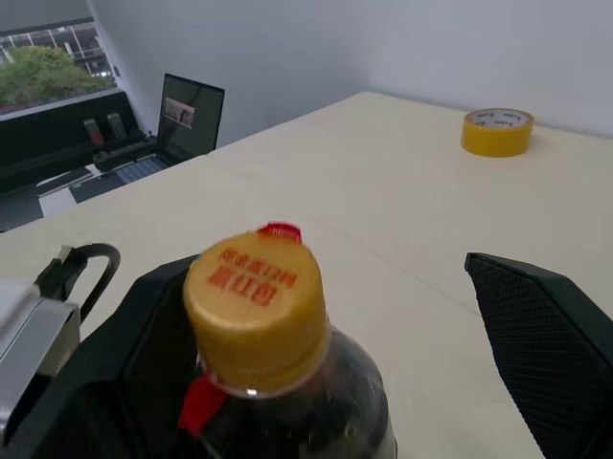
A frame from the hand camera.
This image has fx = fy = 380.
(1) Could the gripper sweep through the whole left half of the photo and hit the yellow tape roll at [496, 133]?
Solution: no
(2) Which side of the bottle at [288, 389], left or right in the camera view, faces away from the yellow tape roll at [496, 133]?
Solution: left
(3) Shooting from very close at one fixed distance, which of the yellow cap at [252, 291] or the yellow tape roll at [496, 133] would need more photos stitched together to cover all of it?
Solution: the yellow tape roll
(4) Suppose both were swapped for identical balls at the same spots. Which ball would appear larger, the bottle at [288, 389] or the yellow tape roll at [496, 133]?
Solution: the bottle
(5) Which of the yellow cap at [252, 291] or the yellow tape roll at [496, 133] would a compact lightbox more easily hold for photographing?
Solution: the yellow cap
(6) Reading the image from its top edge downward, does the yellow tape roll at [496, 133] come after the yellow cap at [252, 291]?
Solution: no
